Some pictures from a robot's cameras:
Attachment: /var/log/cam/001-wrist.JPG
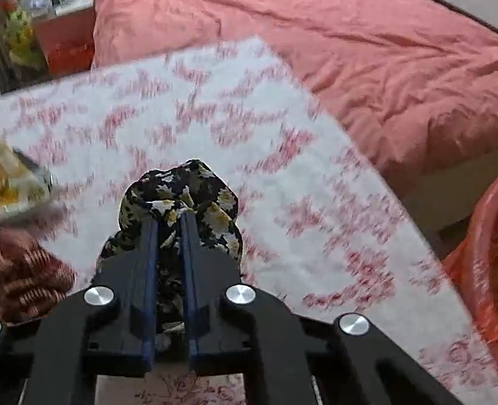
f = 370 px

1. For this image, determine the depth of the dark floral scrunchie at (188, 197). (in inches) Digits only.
4.9
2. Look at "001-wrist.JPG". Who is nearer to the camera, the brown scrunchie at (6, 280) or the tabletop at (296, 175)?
brown scrunchie
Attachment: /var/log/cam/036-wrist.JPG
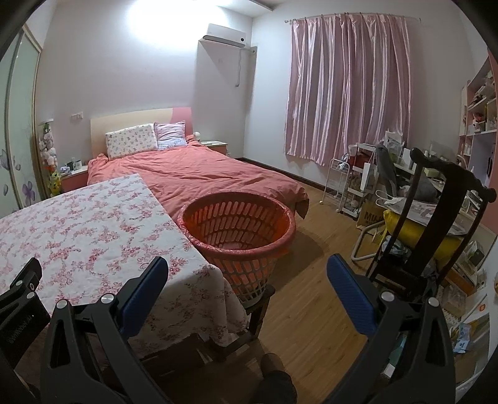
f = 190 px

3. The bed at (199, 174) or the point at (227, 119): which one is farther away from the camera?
point at (227, 119)
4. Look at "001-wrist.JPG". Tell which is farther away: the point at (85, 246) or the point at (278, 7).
point at (278, 7)
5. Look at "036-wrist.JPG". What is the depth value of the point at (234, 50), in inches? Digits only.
99.2
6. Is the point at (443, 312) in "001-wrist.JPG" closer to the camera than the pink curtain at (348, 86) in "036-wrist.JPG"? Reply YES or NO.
YES.
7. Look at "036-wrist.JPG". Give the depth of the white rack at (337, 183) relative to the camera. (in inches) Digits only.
90.5
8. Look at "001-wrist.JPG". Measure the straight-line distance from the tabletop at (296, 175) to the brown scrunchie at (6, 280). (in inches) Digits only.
8.1
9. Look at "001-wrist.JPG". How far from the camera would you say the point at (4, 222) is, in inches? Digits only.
9.0
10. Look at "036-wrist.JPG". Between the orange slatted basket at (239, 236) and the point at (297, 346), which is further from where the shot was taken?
point at (297, 346)
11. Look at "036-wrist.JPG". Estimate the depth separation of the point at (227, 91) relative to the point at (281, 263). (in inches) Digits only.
60.8
